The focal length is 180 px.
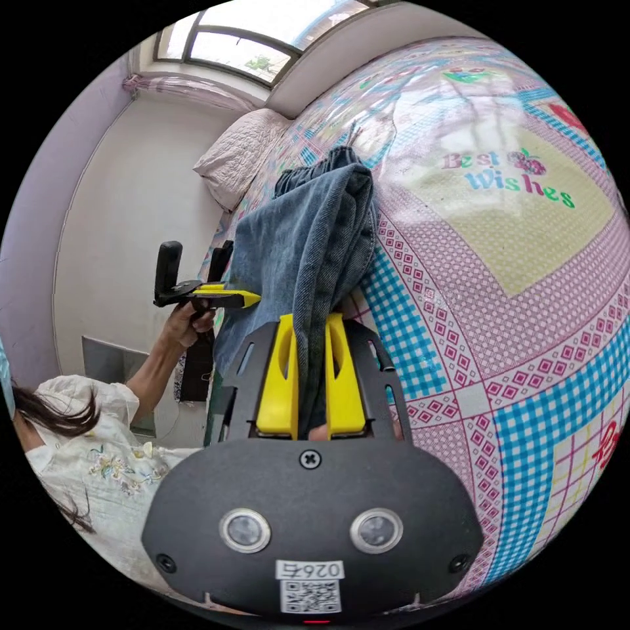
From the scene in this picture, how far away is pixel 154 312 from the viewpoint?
168.5 centimetres

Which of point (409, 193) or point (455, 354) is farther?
point (409, 193)

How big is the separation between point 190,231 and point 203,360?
1469mm

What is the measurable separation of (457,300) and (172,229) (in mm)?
2352

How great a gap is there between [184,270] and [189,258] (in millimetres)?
146

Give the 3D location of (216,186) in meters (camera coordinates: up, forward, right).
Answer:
(1.167, 1.232, -0.872)

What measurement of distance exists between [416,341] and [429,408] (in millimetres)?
50

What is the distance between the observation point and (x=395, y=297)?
0.15 meters

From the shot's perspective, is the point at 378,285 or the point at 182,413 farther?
the point at 182,413

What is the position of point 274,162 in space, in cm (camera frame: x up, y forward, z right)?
(88.1, 80.4, -23.2)

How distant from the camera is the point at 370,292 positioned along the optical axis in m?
0.17

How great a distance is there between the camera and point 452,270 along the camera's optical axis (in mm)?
114

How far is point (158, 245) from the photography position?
147.1cm

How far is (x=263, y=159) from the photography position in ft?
3.93

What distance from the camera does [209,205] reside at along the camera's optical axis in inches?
62.67

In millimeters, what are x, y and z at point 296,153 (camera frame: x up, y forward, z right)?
(637, 539, -76)

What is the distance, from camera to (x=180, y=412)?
1.88 m

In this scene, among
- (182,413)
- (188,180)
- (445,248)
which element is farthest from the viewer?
(182,413)

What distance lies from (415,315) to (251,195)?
1.31 metres

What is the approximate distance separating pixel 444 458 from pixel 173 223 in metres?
2.40

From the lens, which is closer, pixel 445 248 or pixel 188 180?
pixel 445 248

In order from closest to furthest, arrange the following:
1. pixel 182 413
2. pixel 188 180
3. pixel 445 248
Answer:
1. pixel 445 248
2. pixel 188 180
3. pixel 182 413

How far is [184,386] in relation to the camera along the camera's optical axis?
1.85 metres
